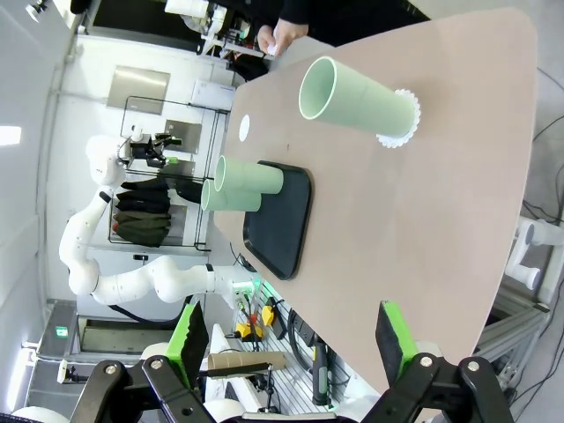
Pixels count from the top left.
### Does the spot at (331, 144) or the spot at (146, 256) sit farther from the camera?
the spot at (146, 256)

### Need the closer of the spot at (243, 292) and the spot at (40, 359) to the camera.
the spot at (243, 292)

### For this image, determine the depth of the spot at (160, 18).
3.73 metres

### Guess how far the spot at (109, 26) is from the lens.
3.46 metres

